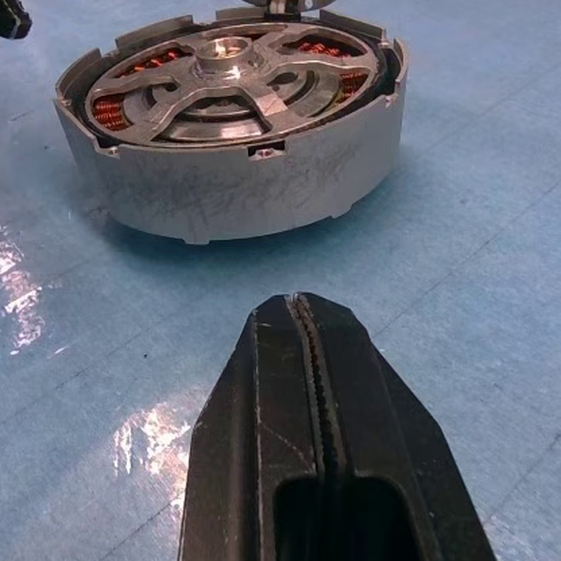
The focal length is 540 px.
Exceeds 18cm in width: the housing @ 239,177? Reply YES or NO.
NO

